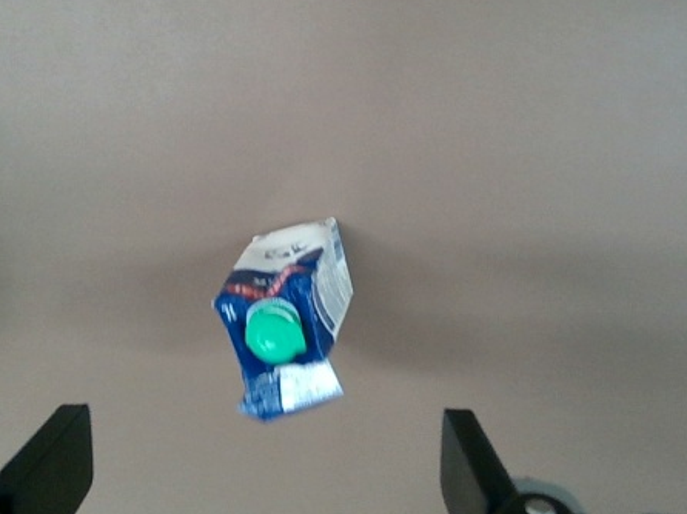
how far forward along the approach axis is the green cap at (274, 336) relative to the finger tips
Answer in m.
Answer: 0.166 m.
